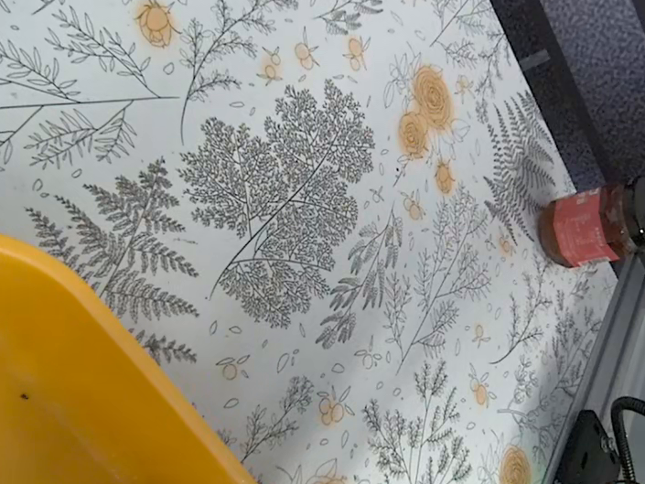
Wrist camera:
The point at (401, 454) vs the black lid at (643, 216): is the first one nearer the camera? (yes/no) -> Yes.
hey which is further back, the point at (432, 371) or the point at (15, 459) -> The point at (432, 371).
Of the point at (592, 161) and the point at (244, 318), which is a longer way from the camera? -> The point at (592, 161).
